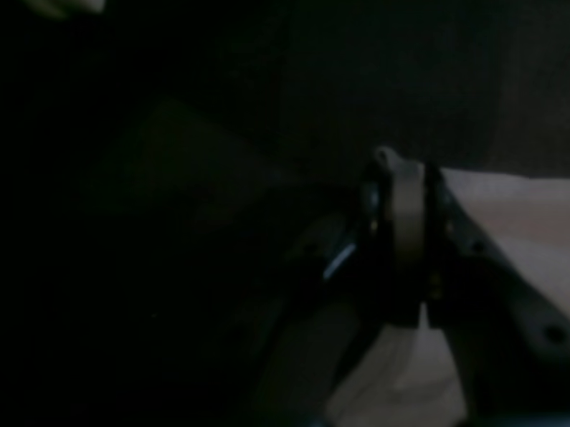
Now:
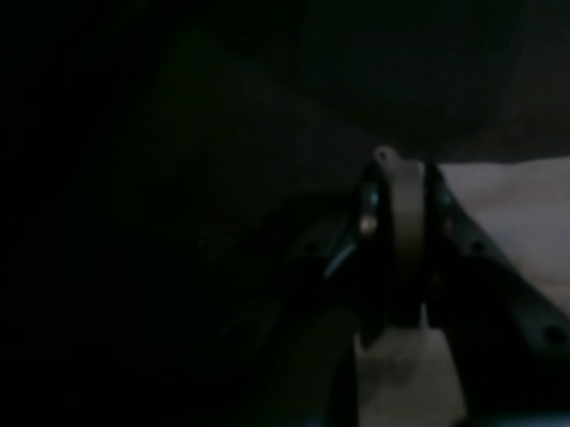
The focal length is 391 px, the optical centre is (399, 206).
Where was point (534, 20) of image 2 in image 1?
[514, 105]
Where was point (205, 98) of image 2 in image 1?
[170, 160]
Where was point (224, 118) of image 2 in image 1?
[190, 182]
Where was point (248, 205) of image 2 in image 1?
[210, 275]
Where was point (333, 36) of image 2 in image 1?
[314, 105]
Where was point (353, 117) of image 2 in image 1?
[329, 190]
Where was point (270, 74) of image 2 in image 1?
[244, 140]
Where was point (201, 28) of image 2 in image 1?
[172, 85]
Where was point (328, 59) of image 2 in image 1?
[307, 128]
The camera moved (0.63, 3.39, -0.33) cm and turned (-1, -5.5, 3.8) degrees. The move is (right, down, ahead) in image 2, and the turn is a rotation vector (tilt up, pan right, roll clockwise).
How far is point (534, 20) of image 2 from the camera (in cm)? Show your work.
Match in image 1: (514, 105)
Lens distortion: small
With the camera's turn undone = (514, 105) rotated by (1, 5.5, -3.8) degrees = (549, 85)
Disparity in y = 85 - 20 = 65 px
Pixels from centre = 85 - 206 = -121 px
Depth = (focal length × move down - pixels from centre × move ahead) / disparity = (391 × 3.39 - (-121) × (-0.33)) / 65 = (1325.49 - 39.93) / 65 = 1285.56 / 65 = 19.8 cm
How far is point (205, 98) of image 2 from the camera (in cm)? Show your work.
Match in image 1: (170, 160)
Lens distortion: small
With the camera's turn undone = (170, 160) rotated by (1, 5.5, -3.8) degrees = (215, 169)
Disparity in y = 169 - 98 = 71 px
Pixels from centre = 169 - 206 = -37 px
Depth = (focal length × move down - pixels from centre × move ahead) / disparity = (391 × 3.39 - (-37) × (-0.33)) / 71 = (1325.49 - 12.21) / 71 = 1313.28 / 71 = 18.5 cm
